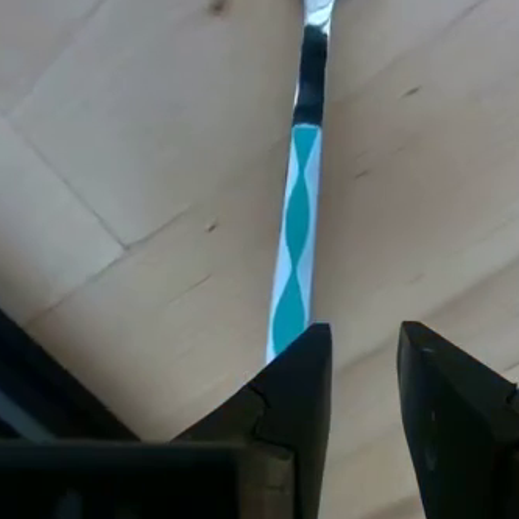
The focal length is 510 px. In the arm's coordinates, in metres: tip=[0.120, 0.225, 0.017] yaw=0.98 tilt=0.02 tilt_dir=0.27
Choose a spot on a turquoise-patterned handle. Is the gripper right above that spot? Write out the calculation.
Turquoise-patterned handle: at (293, 267)
Spot straight below the gripper: (355, 284)
Error right in the image ≈ -0.017 m
Error up in the image ≈ 0.008 m
Image right, in the arm's axes = (cos(yaw), sin(yaw)) = (cos(0.98), sin(0.98)) = (0.557, 0.830)
Image up, in the arm's axes = (-sin(yaw), cos(yaw)) = (-0.830, 0.557)
Move = error right × image right + error up × image up = -0.017 × (0.557, 0.830) + 0.008 × (-0.830, 0.557) = (-0.016, -0.010) m
New position = tip + move = (0.120, 0.225) + (-0.016, -0.010) = (0.104, 0.215) m
Distance to move = √((-0.016)² + (-0.010)²) = 0.019 m
Lined up (within 0.02 m)? 0.019 < 0.02, so yes
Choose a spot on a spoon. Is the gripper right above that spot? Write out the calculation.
Spoon: at (287, 307)
Spot straight below the gripper: (355, 284)
Error right in the image ≈ -0.019 m
Error up in the image ≈ -0.004 m
Image right, in the arm's axes = (cos(yaw), sin(yaw)) = (cos(0.98), sin(0.98)) = (0.557, 0.830)
Image up, in the arm's axes = (-sin(yaw), cos(yaw)) = (-0.830, 0.557)
Move = error right × image right + error up × image up = -0.019 × (0.557, 0.830) + (-0.004) × (-0.830, 0.557) = (-0.007, -0.018) m
New position = tip + move = (0.120, 0.225) + (-0.007, -0.018) = (0.113, 0.207) m
Distance to move = √((-0.007)² + (-0.018)²) = 0.019 m
Lined up (within 0.02 m)? 0.019 < 0.02, so yes
